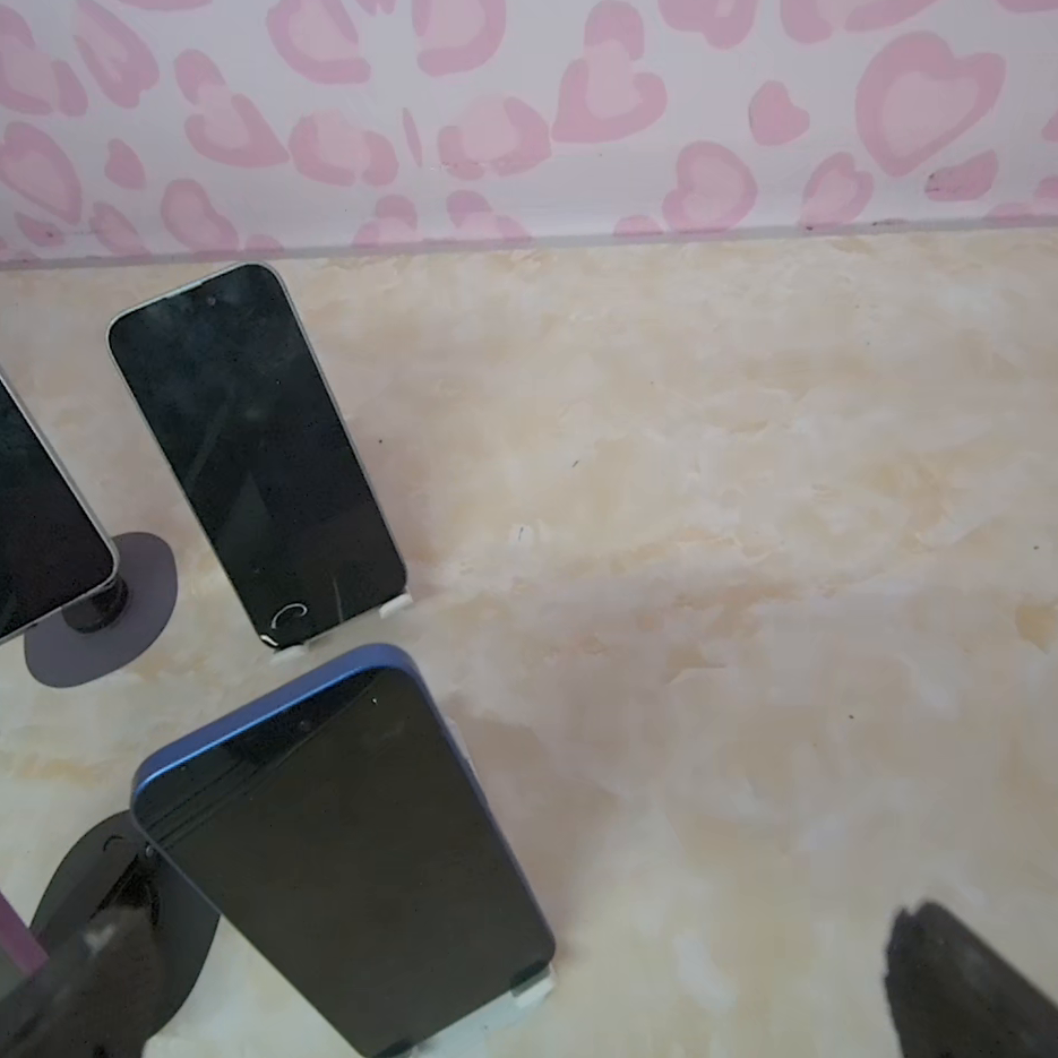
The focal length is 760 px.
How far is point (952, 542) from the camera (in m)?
0.338
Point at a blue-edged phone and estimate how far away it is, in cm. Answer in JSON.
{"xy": [320, 814], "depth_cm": 19.3}
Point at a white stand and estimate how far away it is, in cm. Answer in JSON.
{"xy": [524, 998], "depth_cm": 26.4}
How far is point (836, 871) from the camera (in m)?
0.274
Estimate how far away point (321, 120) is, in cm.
50.5
